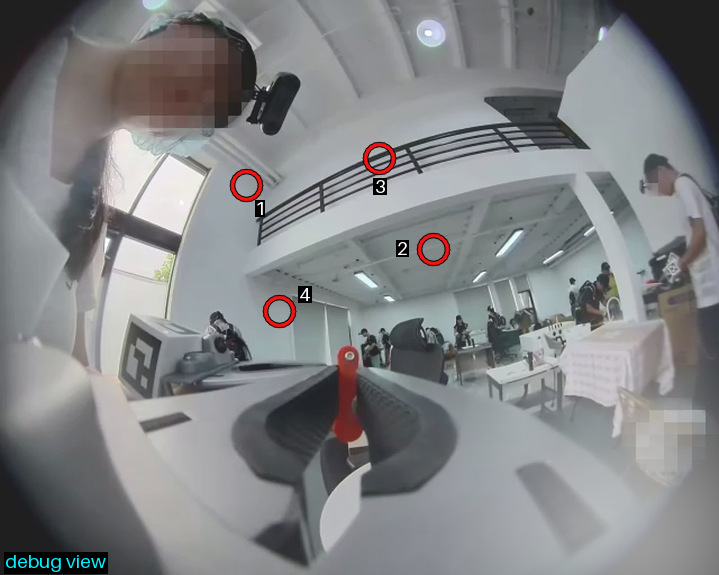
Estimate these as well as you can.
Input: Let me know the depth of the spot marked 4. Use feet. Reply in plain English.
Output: Maybe 11.4 ft.
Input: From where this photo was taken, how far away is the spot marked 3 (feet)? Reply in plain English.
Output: It's 7.7 ft away.
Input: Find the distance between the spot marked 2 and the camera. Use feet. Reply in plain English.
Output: Roughly 11.1 ft from the viewpoint.
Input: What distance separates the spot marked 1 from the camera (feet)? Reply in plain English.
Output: Maybe 10.2 ft.
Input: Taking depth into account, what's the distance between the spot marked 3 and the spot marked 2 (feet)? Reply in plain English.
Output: That's roughly 6.9 ft.
